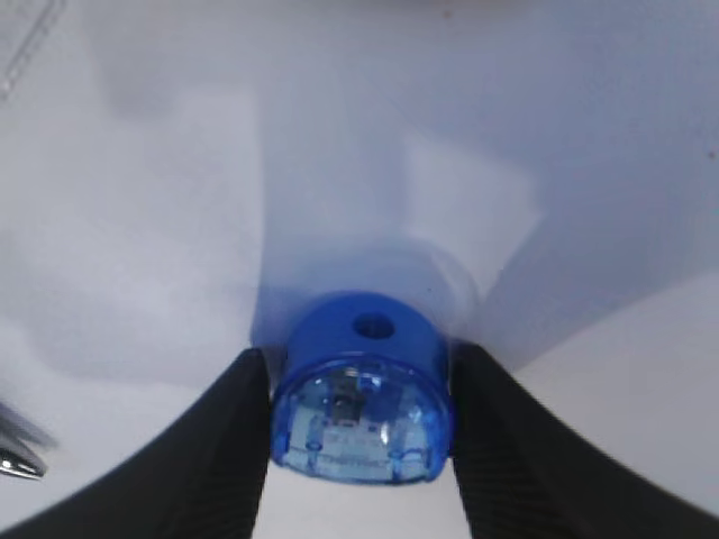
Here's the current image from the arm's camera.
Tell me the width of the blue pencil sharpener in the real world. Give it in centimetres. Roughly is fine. 3 centimetres.
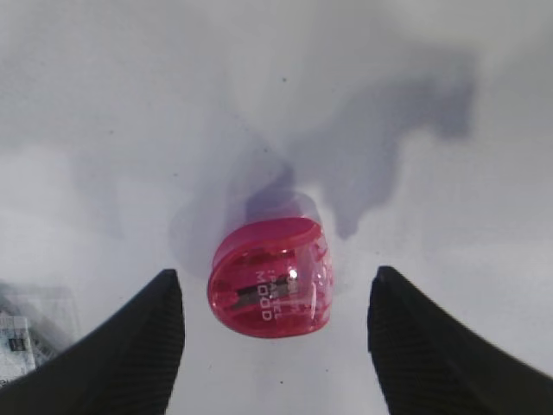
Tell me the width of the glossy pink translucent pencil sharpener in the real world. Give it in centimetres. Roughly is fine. 4 centimetres.
